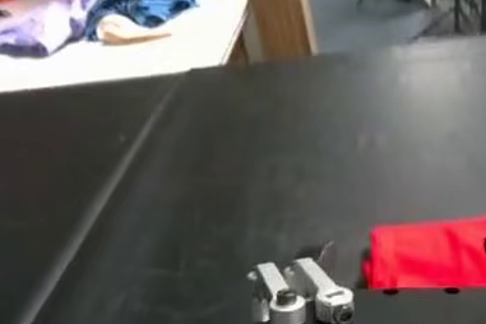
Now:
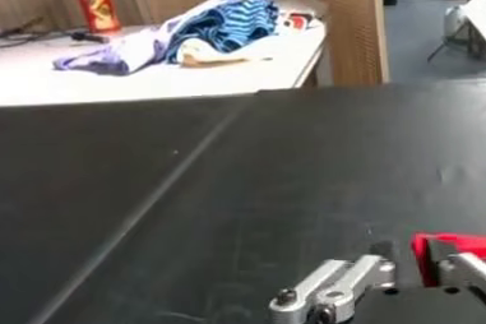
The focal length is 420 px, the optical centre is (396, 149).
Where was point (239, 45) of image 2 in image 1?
[161, 19]
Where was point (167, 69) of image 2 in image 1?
[89, 47]
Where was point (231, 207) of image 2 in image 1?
[185, 183]
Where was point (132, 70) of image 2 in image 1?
[50, 51]
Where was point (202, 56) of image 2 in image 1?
[124, 33]
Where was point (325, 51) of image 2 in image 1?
[250, 14]
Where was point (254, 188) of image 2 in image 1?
[202, 165]
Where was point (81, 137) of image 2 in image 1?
[20, 129]
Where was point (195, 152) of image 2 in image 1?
[142, 136]
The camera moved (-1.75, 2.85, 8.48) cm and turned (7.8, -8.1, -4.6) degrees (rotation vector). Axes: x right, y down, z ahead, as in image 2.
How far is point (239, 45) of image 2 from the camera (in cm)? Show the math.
In image 1: (161, 19)
Lens distortion: small
Corrected for the turn = (161, 19) rotated by (-7.8, 8.1, 4.6) degrees = (248, 71)
Disparity in y = 71 - 45 = 26 px
Pixels from centre = 71 - 149 = -78 px
Depth = (focal length × move down - pixels from centre × move ahead) / disparity = (420 × 2.85 - (-78) × 8.48) / 26 = (1197 - (-661.44)) / 26 = 1858.44 / 26 = 71.5 cm
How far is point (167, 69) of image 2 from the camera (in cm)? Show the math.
In image 1: (89, 47)
Lens distortion: small
Corrected for the turn = (89, 47) rotated by (-7.8, 8.1, 4.6) degrees = (184, 93)
Disparity in y = 93 - 69 = 24 px
Pixels from centre = 93 - 149 = -56 px
Depth = (focal length × move down - pixels from centre × move ahead) / disparity = (420 × 2.85 - (-56) × 8.48) / 24 = (1197 - (-474.88)) / 24 = 1671.88 / 24 = 69.7 cm
